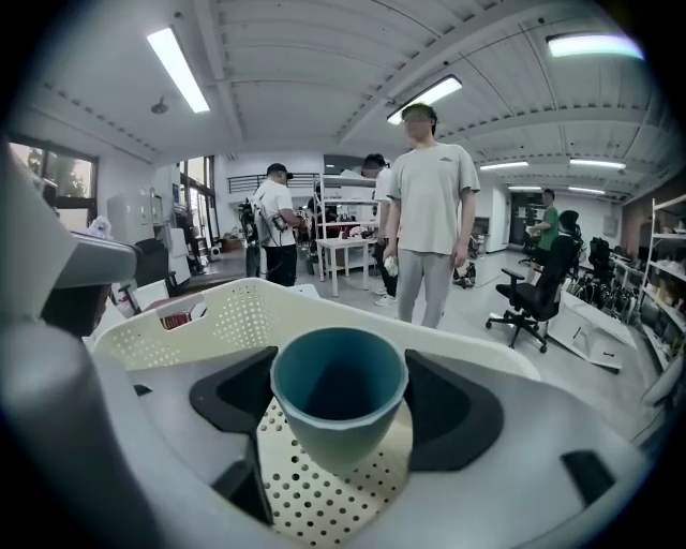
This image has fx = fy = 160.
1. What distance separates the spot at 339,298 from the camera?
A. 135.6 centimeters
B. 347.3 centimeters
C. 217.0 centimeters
C
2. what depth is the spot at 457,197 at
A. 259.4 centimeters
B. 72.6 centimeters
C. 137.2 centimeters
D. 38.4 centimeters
B
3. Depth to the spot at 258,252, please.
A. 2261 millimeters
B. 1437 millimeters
B
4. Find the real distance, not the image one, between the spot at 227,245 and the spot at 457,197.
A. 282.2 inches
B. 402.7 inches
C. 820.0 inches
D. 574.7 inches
A
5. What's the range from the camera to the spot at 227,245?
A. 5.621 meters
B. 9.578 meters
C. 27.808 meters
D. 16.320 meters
A
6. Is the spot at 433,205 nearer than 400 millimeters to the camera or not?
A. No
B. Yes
A
